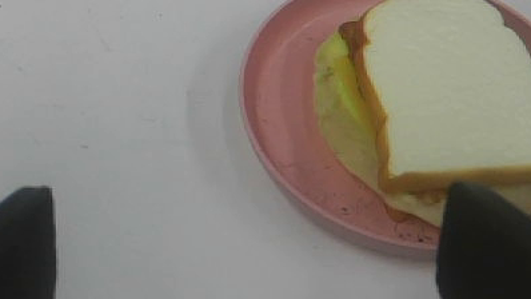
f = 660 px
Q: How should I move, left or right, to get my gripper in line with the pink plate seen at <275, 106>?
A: Right.
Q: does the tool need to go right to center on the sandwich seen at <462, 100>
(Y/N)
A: Y.
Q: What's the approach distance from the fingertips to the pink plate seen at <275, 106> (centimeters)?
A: Around 28.7 cm.
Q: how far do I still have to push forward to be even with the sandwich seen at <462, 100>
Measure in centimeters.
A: Around 23.8 cm.
